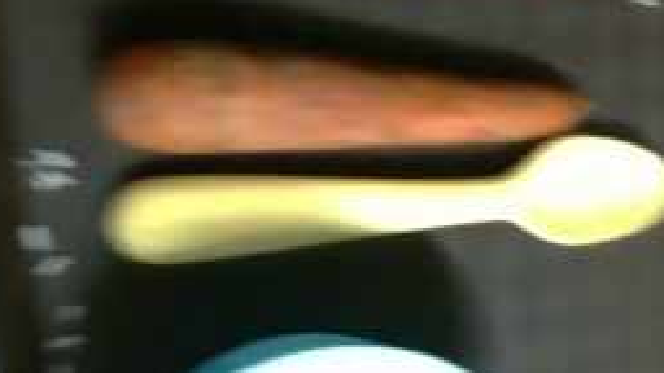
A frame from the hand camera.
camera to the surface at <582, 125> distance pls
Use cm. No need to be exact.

25

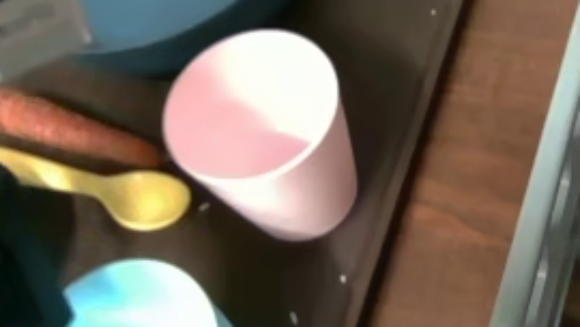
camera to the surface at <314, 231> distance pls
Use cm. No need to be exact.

34

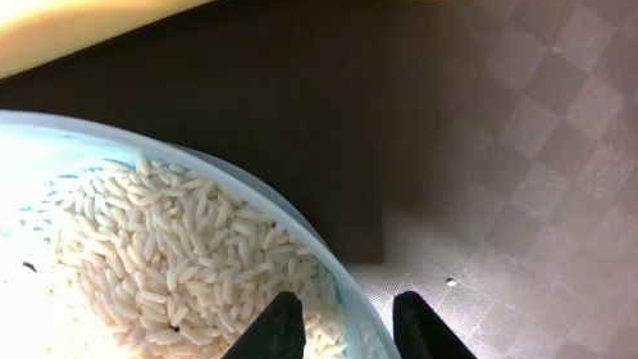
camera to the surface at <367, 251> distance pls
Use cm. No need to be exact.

11

